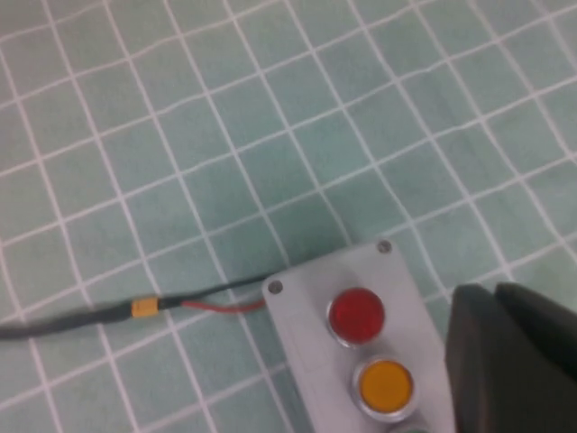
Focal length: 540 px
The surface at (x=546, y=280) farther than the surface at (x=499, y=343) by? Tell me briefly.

By about 20.4 cm.

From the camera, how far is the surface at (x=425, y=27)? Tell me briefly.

32.9 cm or so.

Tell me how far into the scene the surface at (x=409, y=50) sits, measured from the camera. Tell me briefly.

Somewhere near 32.4 cm.

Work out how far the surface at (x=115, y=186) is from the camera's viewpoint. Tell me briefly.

30.5 cm or so.

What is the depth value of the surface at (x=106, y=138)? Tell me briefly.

Roughly 31.5 cm.

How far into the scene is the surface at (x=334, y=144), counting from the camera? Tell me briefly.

30.7 cm, roughly.

